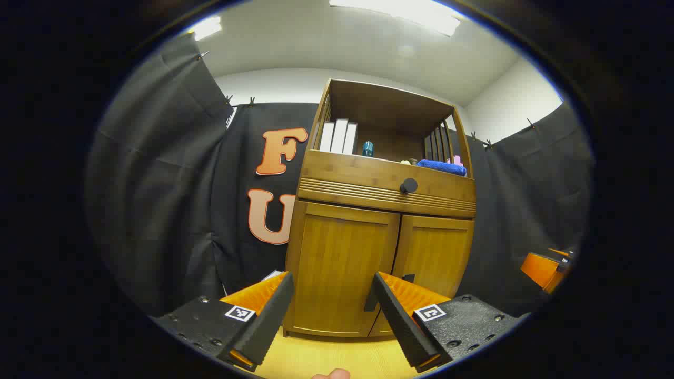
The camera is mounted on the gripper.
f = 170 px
Prompt: What's the range from the camera to the teal bottle @ (x=367, y=149)? Reply in plain English.
Response: The teal bottle @ (x=367, y=149) sits about 73.9cm away.

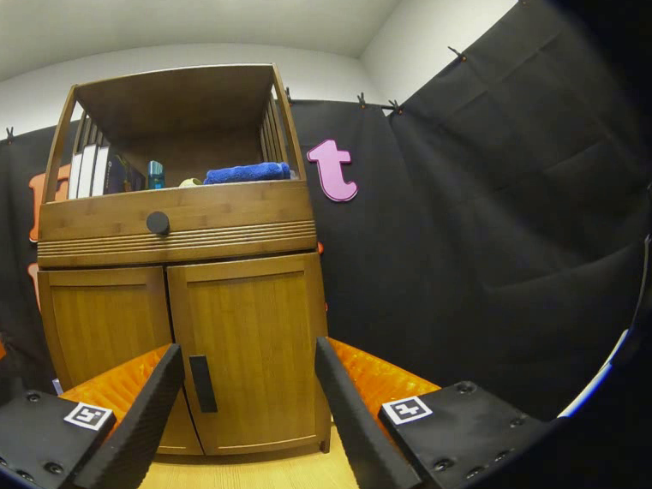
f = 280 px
Prompt: What's the range from the camera to the spot at pixel (x=244, y=131)? Reply in plain English.
Response: The spot at pixel (x=244, y=131) sits about 92.5cm away.

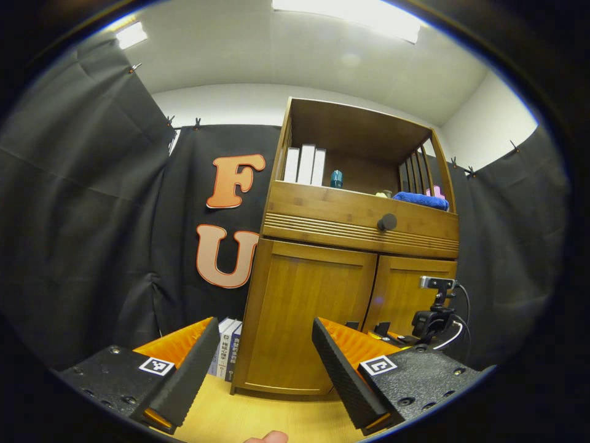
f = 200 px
Prompt: What's the range from the camera to the shoe cabinet @ (x=307, y=307)? Reply in plain English.
Response: The shoe cabinet @ (x=307, y=307) sits about 39.1cm away.

